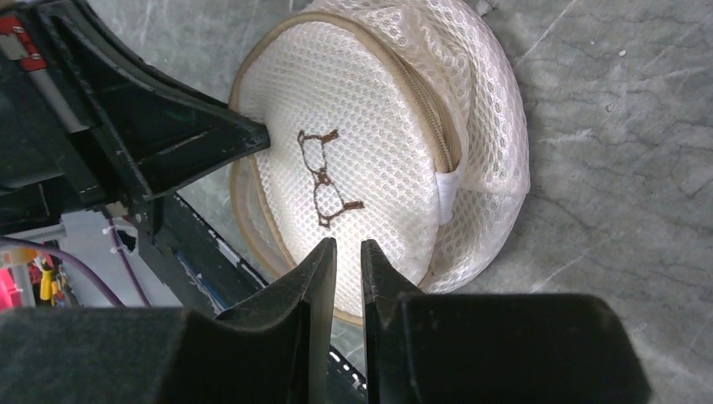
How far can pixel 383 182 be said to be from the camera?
0.162m

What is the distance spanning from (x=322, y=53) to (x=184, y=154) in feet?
0.351

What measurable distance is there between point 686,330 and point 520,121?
0.316 feet

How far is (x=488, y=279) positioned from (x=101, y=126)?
20.3 centimetres

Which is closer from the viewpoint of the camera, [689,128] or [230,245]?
[689,128]

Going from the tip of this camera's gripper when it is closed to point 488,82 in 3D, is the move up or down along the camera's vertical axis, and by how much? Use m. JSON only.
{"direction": "up", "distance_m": 0.065}

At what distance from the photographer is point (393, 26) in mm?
148

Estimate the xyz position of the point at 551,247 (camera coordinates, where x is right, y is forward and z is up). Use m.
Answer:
(0.080, 0.153, -0.020)

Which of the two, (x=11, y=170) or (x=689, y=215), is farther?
(x=11, y=170)

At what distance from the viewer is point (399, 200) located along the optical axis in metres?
0.158

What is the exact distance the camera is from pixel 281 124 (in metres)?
0.211

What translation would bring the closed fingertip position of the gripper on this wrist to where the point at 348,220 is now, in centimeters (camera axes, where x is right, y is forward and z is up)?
(-0.2, 3.8, 0.9)

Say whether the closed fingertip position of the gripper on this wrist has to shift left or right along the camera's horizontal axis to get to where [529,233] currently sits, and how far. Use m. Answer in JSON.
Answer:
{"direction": "right", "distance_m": 0.078}

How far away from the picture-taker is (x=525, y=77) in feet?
0.480

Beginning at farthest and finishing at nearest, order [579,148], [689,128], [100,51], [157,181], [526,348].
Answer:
1. [157,181]
2. [100,51]
3. [579,148]
4. [689,128]
5. [526,348]

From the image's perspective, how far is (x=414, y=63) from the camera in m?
0.142

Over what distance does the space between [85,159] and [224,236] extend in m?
0.154

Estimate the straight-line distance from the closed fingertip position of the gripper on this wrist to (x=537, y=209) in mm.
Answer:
81

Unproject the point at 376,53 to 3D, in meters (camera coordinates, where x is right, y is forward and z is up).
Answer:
(0.005, 0.145, 0.059)

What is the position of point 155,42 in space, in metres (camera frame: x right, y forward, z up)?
(-0.188, 0.327, 0.143)

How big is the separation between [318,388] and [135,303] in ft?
1.604

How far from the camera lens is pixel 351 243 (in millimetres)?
190

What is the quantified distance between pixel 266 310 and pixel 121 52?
186mm

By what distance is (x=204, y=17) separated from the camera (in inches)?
10.75

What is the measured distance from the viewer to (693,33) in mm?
115

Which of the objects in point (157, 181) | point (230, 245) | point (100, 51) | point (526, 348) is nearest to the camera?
point (526, 348)

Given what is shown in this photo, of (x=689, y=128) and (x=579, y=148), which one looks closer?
(x=689, y=128)
